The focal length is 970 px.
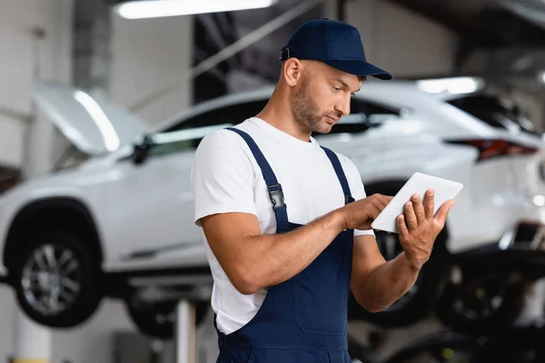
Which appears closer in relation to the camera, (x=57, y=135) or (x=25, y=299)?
(x=25, y=299)

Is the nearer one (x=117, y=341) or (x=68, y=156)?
(x=68, y=156)

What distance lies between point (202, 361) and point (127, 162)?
1454mm

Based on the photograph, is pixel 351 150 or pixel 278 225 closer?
pixel 278 225

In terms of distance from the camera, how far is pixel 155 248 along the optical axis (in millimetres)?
5805

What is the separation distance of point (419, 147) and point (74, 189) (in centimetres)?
225

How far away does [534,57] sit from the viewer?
12047 millimetres

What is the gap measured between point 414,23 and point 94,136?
716cm

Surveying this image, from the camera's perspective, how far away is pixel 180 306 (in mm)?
5168

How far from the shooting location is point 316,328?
197cm

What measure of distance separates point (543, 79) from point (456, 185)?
35.3 ft

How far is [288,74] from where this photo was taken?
212cm

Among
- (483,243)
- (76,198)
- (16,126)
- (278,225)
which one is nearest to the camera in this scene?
(278,225)

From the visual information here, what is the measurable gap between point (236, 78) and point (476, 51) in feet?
13.7

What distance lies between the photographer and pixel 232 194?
6.34ft

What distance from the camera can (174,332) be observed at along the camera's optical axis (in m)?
4.91

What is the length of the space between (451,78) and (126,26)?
15.1ft

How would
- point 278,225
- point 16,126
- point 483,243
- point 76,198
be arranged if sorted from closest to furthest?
1. point 278,225
2. point 483,243
3. point 76,198
4. point 16,126

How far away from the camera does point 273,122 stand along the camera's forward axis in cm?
214

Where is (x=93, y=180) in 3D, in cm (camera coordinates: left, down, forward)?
(113, -1, 612)

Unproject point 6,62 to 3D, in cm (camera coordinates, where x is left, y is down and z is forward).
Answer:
(226, -101, 825)

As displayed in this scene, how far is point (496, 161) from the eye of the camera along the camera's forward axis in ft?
16.6

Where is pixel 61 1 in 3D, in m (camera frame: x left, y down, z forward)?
(1.96, -1.67, 9.02)
